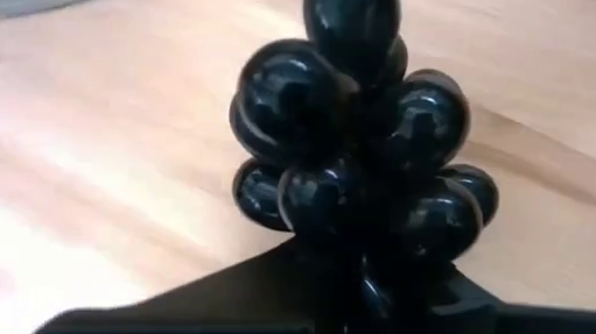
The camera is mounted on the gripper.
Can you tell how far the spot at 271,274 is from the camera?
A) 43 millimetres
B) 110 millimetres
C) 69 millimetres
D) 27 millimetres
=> C) 69 millimetres
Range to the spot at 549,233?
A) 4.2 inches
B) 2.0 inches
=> A) 4.2 inches
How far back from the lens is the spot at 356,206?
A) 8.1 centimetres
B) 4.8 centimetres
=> A) 8.1 centimetres
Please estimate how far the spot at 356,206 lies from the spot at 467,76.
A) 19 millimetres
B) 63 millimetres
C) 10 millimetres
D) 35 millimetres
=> B) 63 millimetres
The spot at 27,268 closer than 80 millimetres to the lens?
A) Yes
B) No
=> B) No
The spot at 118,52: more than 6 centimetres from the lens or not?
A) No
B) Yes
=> B) Yes
